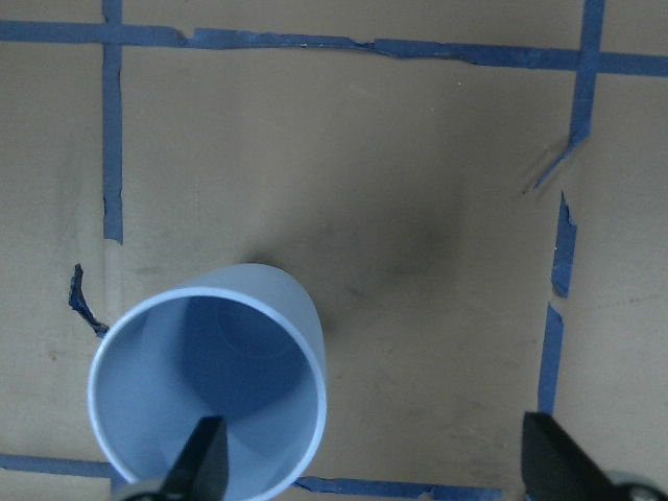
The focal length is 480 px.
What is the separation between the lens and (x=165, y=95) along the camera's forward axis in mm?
242

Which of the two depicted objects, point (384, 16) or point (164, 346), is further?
point (384, 16)

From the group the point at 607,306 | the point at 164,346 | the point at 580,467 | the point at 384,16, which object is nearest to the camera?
the point at 580,467

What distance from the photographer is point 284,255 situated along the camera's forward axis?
10.01 inches

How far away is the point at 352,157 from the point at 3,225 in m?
0.19

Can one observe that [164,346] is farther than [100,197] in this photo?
No

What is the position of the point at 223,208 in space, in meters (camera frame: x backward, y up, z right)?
(-0.251, 0.020, -0.061)

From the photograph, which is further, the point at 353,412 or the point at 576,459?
the point at 353,412

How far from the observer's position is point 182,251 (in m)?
0.26

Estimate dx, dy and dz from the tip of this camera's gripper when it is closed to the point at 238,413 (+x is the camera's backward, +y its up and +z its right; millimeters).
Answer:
(-61, -16, -57)

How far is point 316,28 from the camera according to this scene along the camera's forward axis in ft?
0.77

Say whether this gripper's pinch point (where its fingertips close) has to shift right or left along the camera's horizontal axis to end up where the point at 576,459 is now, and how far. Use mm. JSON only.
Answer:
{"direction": "right", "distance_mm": 47}

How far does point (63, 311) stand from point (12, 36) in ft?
0.47

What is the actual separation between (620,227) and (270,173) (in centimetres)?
18.2

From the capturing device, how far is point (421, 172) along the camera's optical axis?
246mm

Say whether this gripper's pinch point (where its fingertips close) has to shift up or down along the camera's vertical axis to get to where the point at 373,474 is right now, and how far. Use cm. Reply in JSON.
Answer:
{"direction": "down", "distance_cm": 6.9}

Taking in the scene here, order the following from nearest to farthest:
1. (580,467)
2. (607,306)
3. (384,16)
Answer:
(580,467), (384,16), (607,306)

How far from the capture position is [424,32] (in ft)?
0.77

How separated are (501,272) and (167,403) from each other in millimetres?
173

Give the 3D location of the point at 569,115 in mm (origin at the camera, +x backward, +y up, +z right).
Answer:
(-240, 66, 114)

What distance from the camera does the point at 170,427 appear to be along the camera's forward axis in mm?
193

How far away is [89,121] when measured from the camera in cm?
24.5

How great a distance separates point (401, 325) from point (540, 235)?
86 mm

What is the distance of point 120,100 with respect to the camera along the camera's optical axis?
24.3cm

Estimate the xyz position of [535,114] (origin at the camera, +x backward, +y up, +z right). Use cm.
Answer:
(-24.0, 6.6, 9.7)

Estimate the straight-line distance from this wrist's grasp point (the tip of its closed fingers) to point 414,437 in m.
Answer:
0.12

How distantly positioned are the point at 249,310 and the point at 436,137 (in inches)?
5.20
